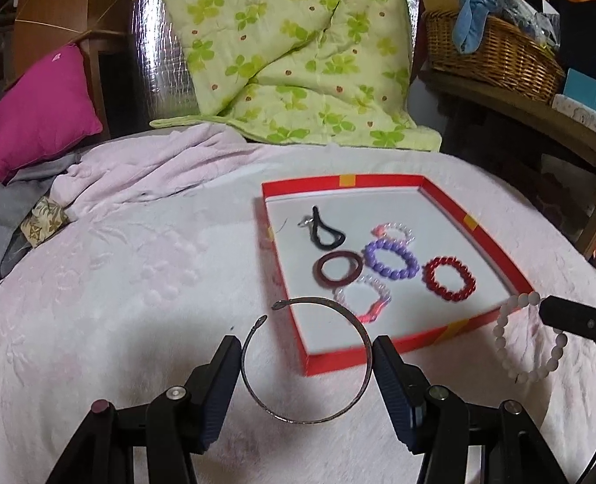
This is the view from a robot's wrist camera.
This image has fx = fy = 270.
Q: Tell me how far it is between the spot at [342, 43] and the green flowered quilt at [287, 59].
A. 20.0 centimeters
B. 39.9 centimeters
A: A
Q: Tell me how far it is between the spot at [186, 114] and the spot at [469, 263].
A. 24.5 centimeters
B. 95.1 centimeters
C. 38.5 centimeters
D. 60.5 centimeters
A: B
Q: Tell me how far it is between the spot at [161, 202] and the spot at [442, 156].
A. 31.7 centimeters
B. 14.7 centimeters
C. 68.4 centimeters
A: C
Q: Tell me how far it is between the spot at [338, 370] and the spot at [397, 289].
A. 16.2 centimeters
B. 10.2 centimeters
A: B
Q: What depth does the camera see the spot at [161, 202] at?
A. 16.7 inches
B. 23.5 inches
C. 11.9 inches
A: A
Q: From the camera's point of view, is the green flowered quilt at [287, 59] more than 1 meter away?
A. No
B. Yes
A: A
